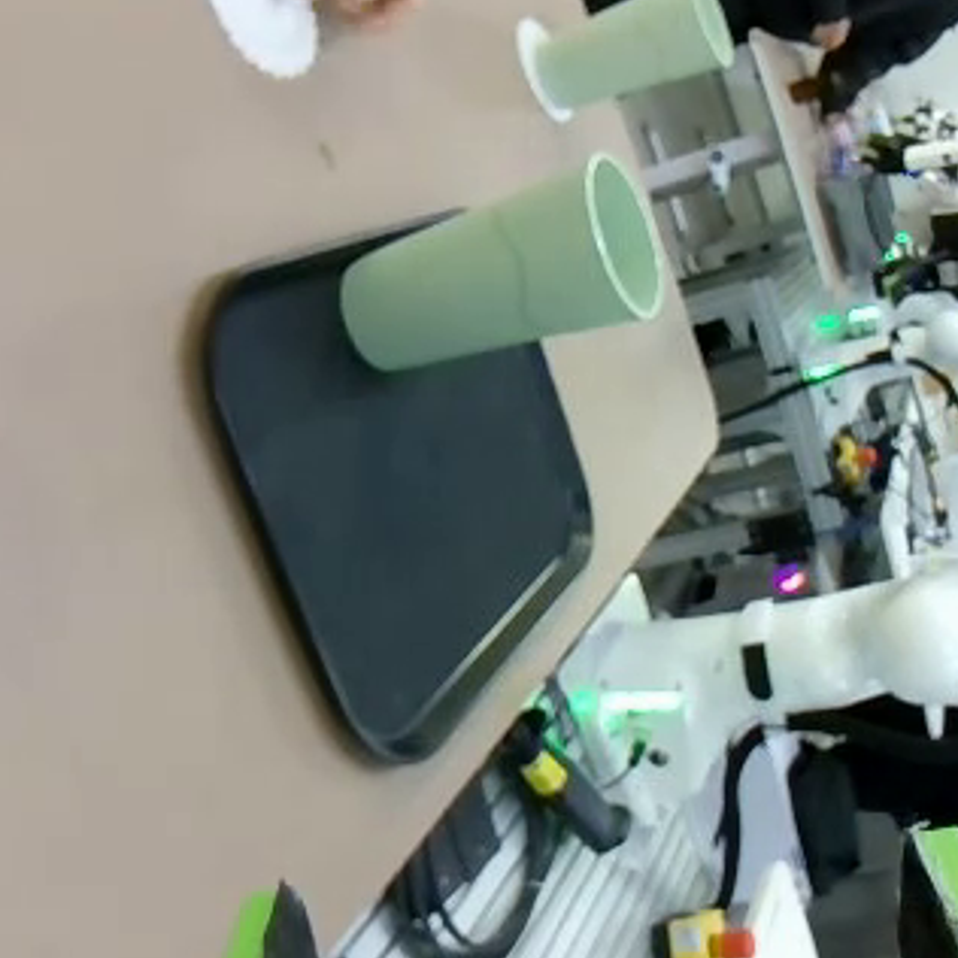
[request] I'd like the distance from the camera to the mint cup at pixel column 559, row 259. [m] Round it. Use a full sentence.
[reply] The mint cup at pixel column 559, row 259 lies at roughly 0.53 m from the camera.
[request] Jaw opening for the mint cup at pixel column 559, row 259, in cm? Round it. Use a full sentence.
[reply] In reality, the mint cup at pixel column 559, row 259 is 7 cm wide.
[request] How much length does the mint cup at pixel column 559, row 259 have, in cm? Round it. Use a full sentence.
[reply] The span of the mint cup at pixel column 559, row 259 along its longest direction is 17 cm.
